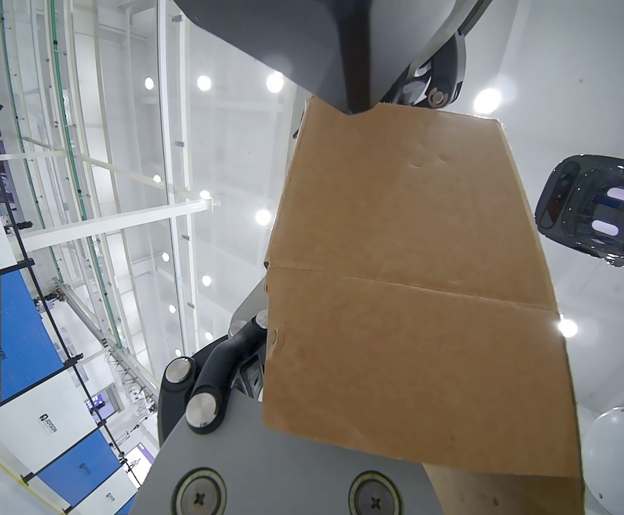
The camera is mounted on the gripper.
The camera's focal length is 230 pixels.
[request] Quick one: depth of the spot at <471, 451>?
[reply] 49 mm
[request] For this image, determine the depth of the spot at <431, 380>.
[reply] 54 mm
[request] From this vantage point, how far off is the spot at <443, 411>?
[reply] 52 mm
